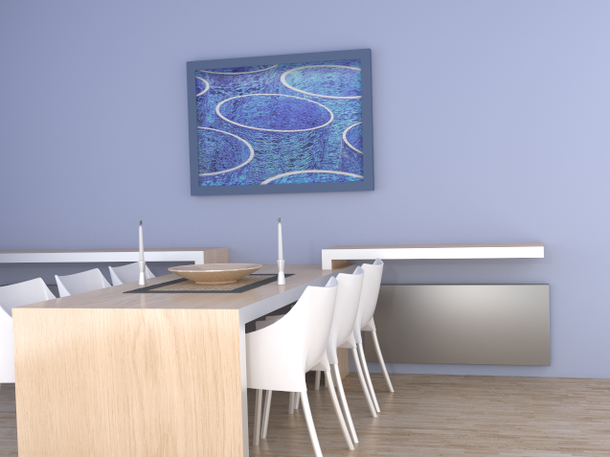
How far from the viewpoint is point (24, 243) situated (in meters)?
6.18

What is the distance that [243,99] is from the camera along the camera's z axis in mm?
5648

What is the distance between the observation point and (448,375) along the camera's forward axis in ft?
17.8

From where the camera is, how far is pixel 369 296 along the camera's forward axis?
182 inches

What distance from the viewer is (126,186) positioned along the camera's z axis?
235 inches

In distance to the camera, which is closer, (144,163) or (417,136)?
(417,136)

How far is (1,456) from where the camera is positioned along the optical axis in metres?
3.89

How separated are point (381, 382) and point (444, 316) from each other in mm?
581

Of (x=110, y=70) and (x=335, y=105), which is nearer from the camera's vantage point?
(x=335, y=105)

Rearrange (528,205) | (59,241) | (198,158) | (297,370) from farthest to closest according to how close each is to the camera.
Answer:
(59,241)
(198,158)
(528,205)
(297,370)

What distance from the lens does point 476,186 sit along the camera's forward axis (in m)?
5.35

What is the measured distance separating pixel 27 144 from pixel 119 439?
130 inches

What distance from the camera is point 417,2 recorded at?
17.7ft

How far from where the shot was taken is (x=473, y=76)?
17.5 feet

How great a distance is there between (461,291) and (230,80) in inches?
80.6

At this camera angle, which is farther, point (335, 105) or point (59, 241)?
point (59, 241)

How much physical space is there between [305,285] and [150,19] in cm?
257

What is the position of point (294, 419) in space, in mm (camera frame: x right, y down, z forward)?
(-55, 994, 4412)

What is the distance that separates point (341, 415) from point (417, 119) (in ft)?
7.51

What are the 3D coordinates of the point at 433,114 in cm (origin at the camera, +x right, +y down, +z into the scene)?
(82, -72, 540)

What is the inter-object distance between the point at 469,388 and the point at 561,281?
2.95 feet

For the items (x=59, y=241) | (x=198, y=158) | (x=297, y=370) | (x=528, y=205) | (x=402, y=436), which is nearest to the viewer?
(x=297, y=370)

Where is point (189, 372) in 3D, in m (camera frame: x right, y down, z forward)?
(-0.46, 0.57, 3.36)
